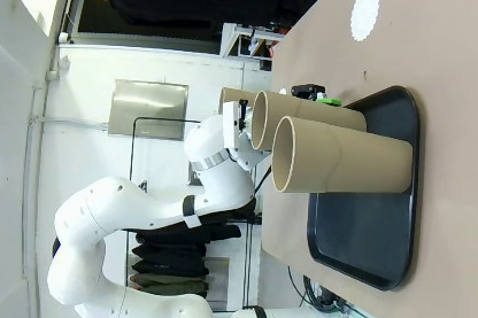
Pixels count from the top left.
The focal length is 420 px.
For the cup at (320, 157) versus the black tray at (360, 232) in the camera frame, the vertical direction is up.
to get centred horizontally in the frame, the black tray at (360, 232) needs to go left.
